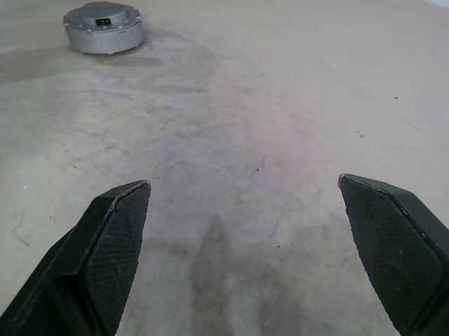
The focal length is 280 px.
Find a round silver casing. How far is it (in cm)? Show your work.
Location: (104, 27)
Endpoints: (64, 28), (142, 28)
Apparent size = 142 - 64 = 78 px
Physical size ≈ 8.5 cm
Distance from the camera = focal length * physical size / apparent size = 280 * 8.5 / 78 = 30.5 cm
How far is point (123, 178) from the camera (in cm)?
18.6
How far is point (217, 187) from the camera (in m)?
0.18
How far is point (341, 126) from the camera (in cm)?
22.5
